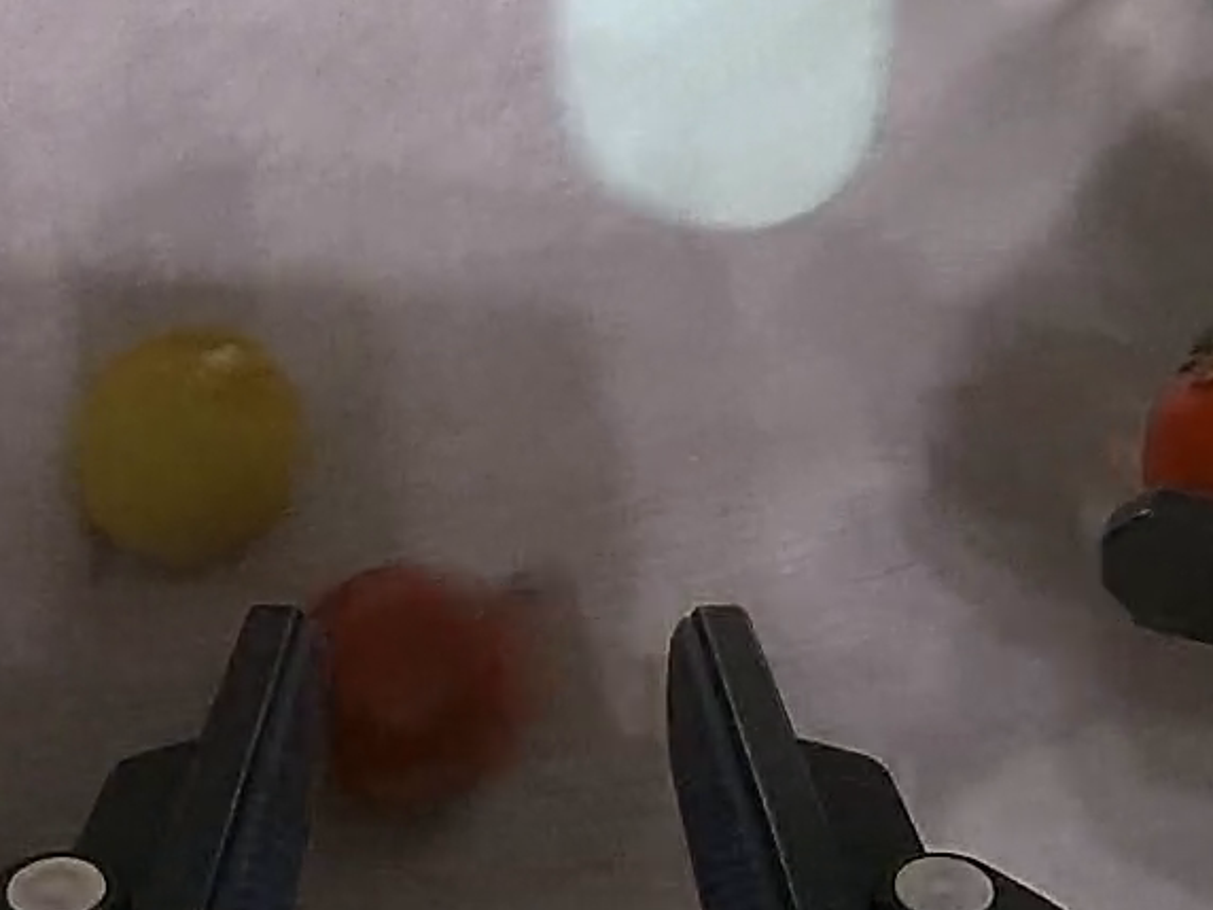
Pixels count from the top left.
Q1. Estimate the yellow fruit's real width, not how big it looks in the image.
A1. 1 inch

